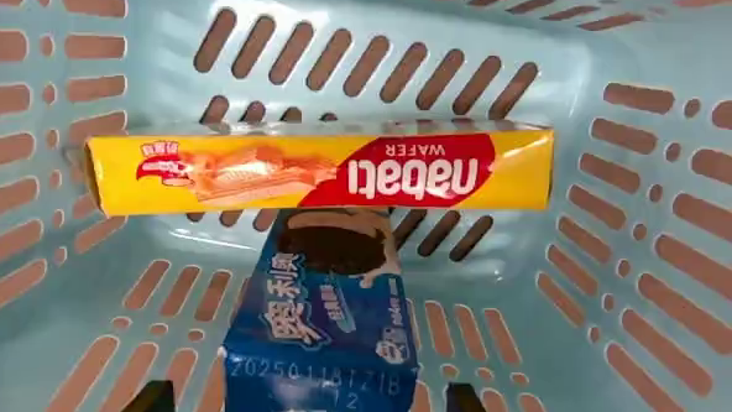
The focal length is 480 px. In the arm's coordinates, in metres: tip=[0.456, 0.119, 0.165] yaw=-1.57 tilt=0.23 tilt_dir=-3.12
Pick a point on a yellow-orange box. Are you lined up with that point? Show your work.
Yellow-orange box: at (318, 171)
Spot straight below the gripper: (313, 391)
Error right in the image ~ -0.001 m
Error up in the image ~ 0.058 m
Image right, in the arm's axes = (cos(yaw), sin(yaw)) = (cos(-1.57), sin(-1.57)) = (0.001, -1.000)
Image up, in the arm's axes = (-sin(yaw), cos(yaw)) = (1.000, 0.001)
Move = error right * image right + error up * image up = -0.001 * (0.001, -1.000) + 0.058 * (1.000, 0.001) = (0.058, 0.001) m
New position = tip + move = (0.456, 0.119) + (0.058, 0.001) = (0.514, 0.120) m
Distance to move = sqrt(0.058**2 + 0.001**2) = 0.058 m
Lined up (within 0.02 m)? 0.058 >= 0.02, so no
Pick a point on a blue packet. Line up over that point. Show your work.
Blue packet: at (318, 379)
Spot straight below the gripper: (313, 391)
Error right in the image ~ 0.002 m
Error up in the image ~ 0.012 m
Image right, in the arm's axes = (cos(yaw), sin(yaw)) = (cos(-1.57), sin(-1.57)) = (0.001, -1.000)
Image up, in the arm's axes = (-sin(yaw), cos(yaw)) = (1.000, 0.001)
Move = error right * image right + error up * image up = 0.002 * (0.001, -1.000) + 0.012 * (1.000, 0.001) = (0.012, -0.002) m
New position = tip + move = (0.456, 0.119) + (0.012, -0.002) = (0.468, 0.117) m
Distance to move = sqrt(0.012**2 + (-0.002)**2) = 0.012 m
Lined up before moving (within 0.02 m)? 0.012 < 0.02, so yes
